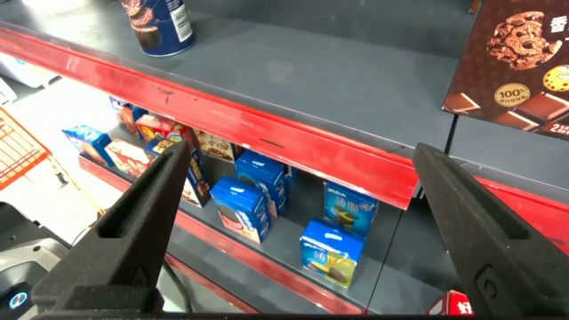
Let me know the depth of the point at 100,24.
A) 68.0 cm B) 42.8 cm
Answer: B)
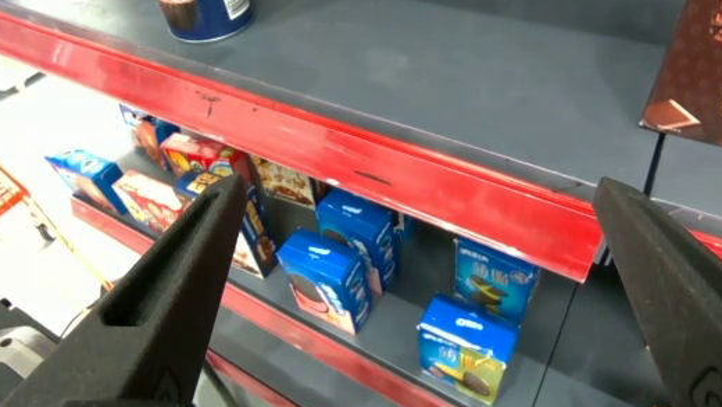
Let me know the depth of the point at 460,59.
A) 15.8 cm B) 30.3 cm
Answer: B)
